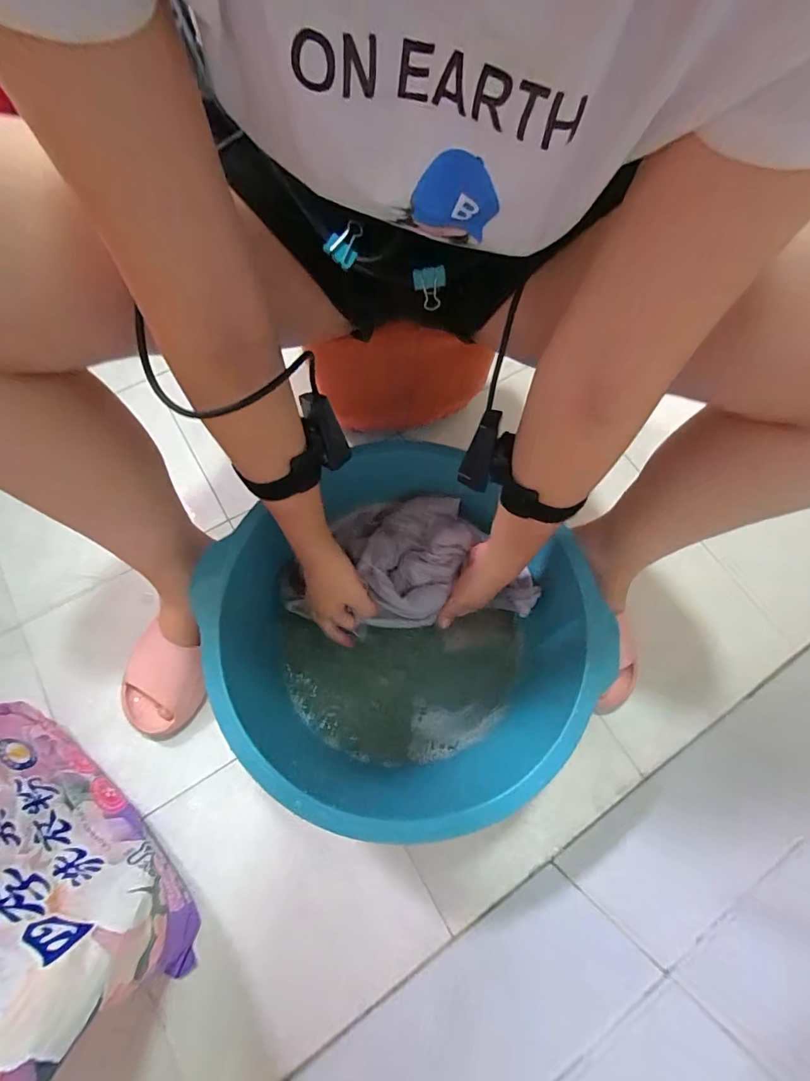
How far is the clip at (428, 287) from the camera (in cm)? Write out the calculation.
Edges: (429, 266), (429, 312)
Real span ≈ 3.7 cm
Apparent span = 312 − 266 = 46 px
Focal length ≈ 450 px
Depth = focal length × real span ÷ apparent span = 450 × 3.7 ÷ 46 = 36.2 cm
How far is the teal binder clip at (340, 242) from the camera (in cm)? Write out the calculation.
Edges: (360, 225), (331, 260)
Real span ≈ 3.6 cm
Apparent span = √((360 − 331)² + (260 − 225)²) = 45 px
Depth = focal length × real span ÷ apparent span = 450 × 3.6 ÷ 45 = 36.0 cm
